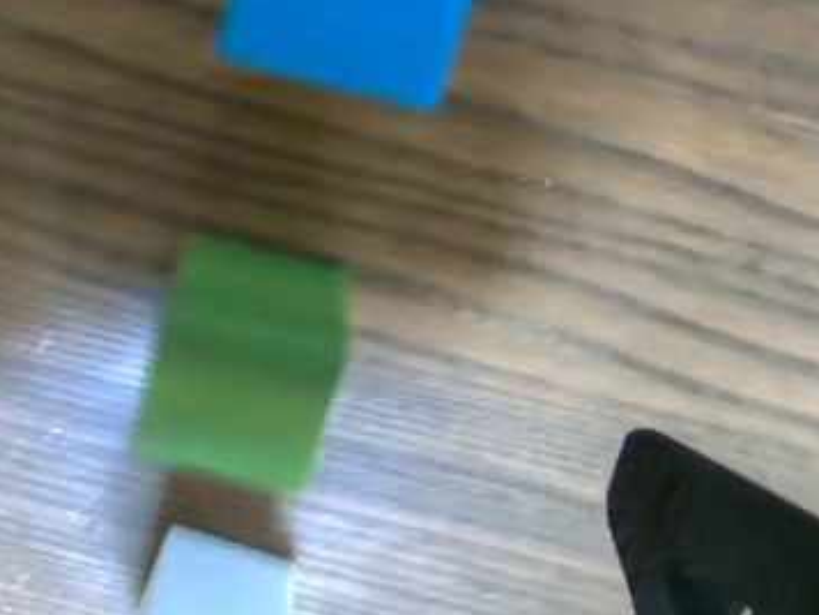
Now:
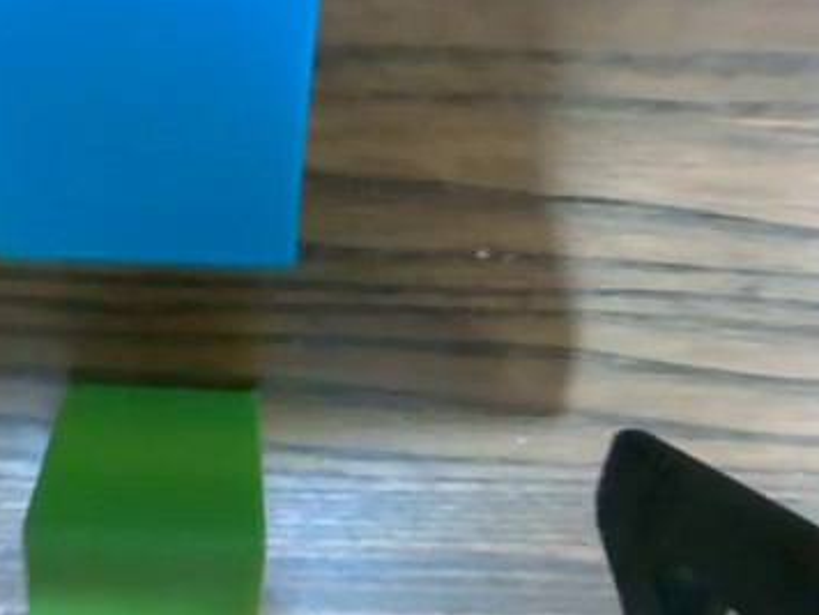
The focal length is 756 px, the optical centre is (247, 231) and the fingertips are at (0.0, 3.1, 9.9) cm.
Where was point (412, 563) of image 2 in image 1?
[431, 461]
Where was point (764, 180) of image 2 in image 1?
[781, 168]
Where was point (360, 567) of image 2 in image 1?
[385, 457]
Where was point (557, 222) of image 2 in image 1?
[611, 170]
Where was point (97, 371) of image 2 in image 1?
[218, 225]
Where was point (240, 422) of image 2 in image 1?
[329, 290]
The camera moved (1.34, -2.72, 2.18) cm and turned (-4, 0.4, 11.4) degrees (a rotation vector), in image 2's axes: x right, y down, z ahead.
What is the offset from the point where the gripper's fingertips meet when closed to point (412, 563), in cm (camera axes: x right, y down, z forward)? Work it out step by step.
Same point in image 1: (431, 461)
Lens distortion: small
Corrected for the turn = (431, 461) rotated by (4, -0.4, -11.4) degrees = (458, 365)
Shift in y = 365 - 563 = -198 px
Pixels from centre = 365 - 231 = 134 px
Depth = (focal length × move down - pixels from centre × move ahead) / shift = (756 × (-2.72) - 134 × 2.18) / (-198) = (-2056.32 - 292.12) / (-198) = -2348.44 / (-198) = 11.9 cm
Right of the camera = (x - centre x) × depth / focal length = (412 - 247) × 11.9 / 756 = 2.6 cm
Down from the camera = (y - centre y) × depth / focal length = (563 - 231) × 11.9 / 756 = 5.2 cm
Offset = (right, down, depth) - fingertips = (2.6, 5.2, 11.9) - (0.0, 3.1, 9.9) = (2.6, 2.1, 2.0) cm
Would closing now pinch that exact spot? no
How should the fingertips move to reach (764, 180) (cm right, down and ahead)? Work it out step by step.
Same point in image 1: (781, 168)
Lens distortion: small
Corrected for the turn = (781, 168) rotated by (4, -0.4, -11.4) degrees = (752, 10)
Shift in y = 10 - 180 = -170 px
Pixels from centre = 10 - 231 = -221 px
Depth = (focal length × move down - pixels from centre × move ahead) / shift = (756 × (-2.72) - (-221) × 2.18) / (-170) = (-2056.32 - (-481.78)) / (-170) = -1574.54 / (-170) = 9.3 cm
Right of the camera = (x - centre x) × depth / focal length = (764 - 247) × 9.3 / 756 = 6.4 cm
Down from the camera = (y - centre y) × depth / focal length = (180 - 231) × 9.3 / 756 = -0.6 cm
Offset = (right, down, depth) - fingertips = (6.4, -0.6, 9.3) - (0.0, 3.1, 9.9) = (6.4, -3.7, -0.6) cm
Would closing now pinch that exact spot? no
